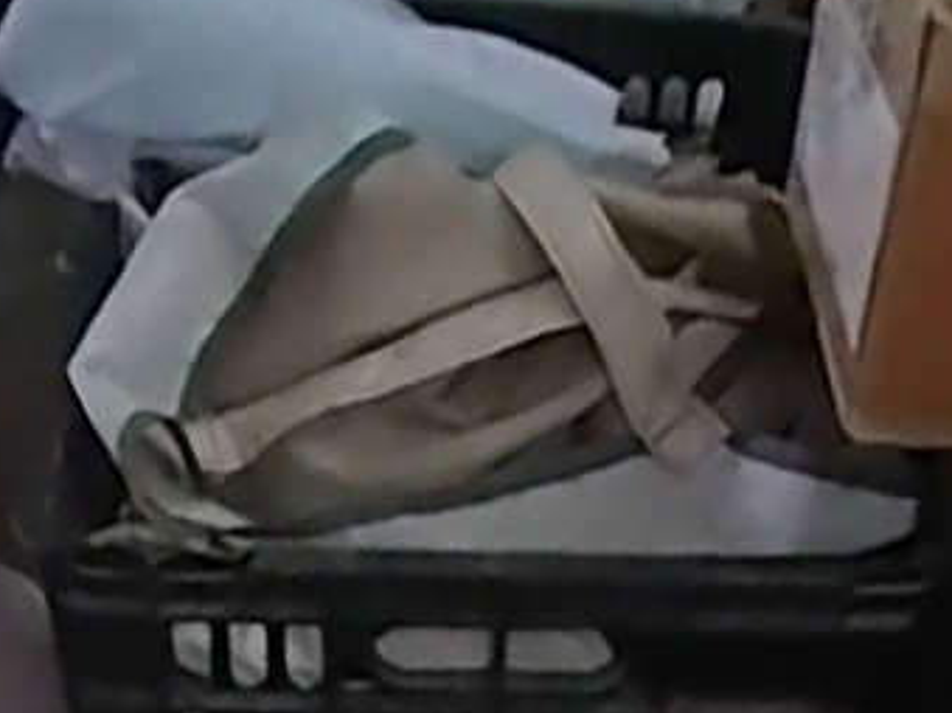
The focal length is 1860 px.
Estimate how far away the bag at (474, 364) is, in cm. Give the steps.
Opposite edges: (117, 442), (810, 329)
Physical span ≈ 28.1 cm
Apparent span = √((810 − 117)² + (442 − 329)²) = 702 px
Depth = focal length × physical span / apparent span = 1860 × 28.1 / 702 = 74.5 cm
